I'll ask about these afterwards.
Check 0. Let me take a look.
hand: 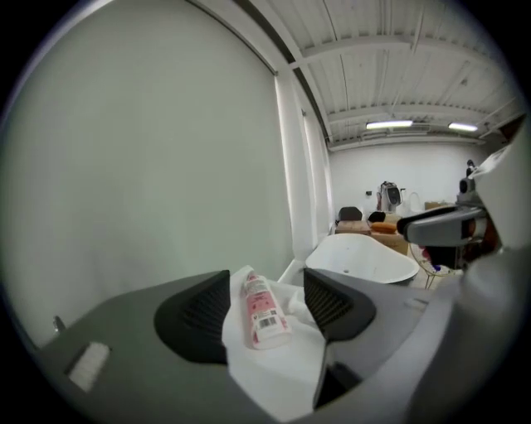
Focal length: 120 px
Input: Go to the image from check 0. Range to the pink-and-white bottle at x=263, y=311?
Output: Approx. 201 mm
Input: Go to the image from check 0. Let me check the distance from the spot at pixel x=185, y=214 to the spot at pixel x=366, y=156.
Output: Approx. 4660 mm
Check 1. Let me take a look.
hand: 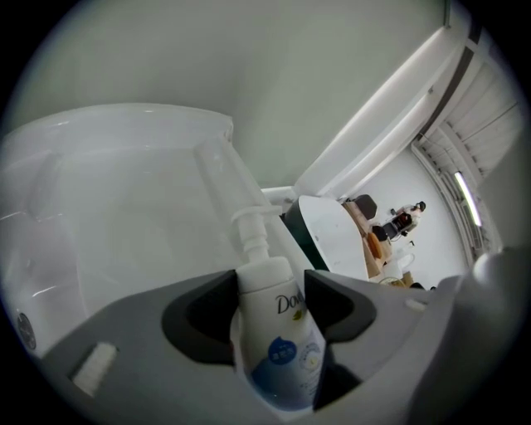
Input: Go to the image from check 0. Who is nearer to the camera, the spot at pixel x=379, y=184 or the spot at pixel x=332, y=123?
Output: The spot at pixel x=332, y=123
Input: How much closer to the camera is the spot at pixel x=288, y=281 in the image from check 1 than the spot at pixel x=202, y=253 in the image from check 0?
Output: 313 mm
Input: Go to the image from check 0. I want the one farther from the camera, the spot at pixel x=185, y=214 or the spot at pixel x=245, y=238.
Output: The spot at pixel x=245, y=238
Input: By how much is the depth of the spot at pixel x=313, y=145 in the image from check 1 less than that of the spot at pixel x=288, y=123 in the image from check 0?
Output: 390 mm
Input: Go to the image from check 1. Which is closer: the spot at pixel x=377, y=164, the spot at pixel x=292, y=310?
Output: The spot at pixel x=292, y=310
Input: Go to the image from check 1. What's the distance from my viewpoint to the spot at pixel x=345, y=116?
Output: Approx. 550 mm
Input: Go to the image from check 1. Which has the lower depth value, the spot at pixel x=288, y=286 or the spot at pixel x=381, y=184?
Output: The spot at pixel x=288, y=286
